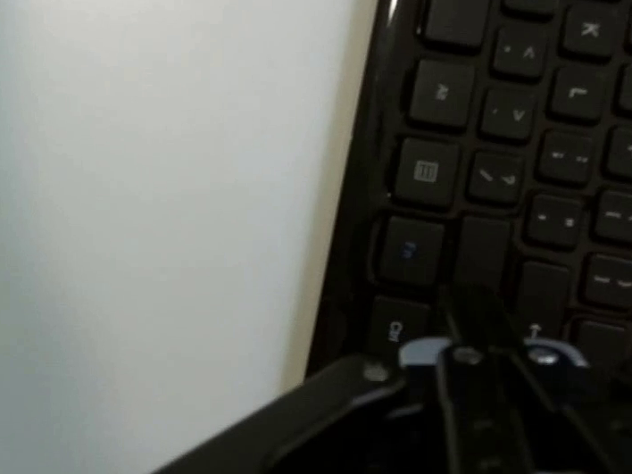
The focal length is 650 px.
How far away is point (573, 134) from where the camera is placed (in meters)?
0.19

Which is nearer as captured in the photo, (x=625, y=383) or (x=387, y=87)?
(x=625, y=383)

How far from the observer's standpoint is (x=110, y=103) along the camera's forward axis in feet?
0.69

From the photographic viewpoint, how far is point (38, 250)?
20.7cm

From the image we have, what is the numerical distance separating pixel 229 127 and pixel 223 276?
0.05 meters

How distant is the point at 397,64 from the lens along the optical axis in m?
0.20

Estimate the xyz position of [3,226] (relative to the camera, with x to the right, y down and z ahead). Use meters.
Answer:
(-0.097, -0.003, 0.207)

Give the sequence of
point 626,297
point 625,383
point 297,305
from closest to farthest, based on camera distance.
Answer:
point 625,383 < point 626,297 < point 297,305

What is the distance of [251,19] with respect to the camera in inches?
8.30

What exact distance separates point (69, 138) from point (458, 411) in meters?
0.16

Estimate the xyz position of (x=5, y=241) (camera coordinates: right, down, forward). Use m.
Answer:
(-0.096, 0.002, 0.207)

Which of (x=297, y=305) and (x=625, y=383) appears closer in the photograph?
(x=625, y=383)

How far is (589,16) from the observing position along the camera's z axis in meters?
0.19

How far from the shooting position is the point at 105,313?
20.6cm

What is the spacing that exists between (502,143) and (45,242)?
142 millimetres

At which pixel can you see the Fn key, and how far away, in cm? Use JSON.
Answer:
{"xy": [410, 251], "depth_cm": 19.1}

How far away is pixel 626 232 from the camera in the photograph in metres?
0.19

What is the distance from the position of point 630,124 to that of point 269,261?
11.6 centimetres

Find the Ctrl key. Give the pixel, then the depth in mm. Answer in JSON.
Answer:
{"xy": [395, 322], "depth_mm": 190}
